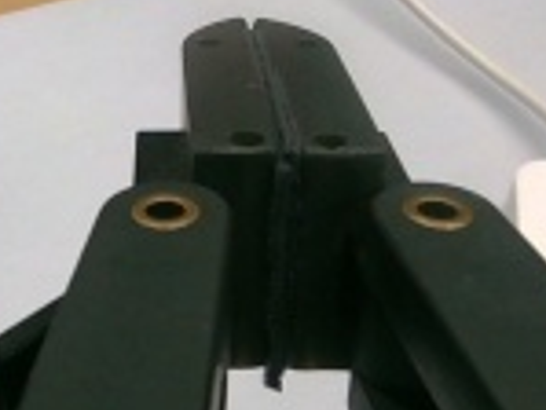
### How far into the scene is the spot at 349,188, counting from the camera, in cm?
8.9 cm.

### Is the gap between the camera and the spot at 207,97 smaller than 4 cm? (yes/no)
No.

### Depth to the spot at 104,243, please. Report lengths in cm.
7.3 cm.

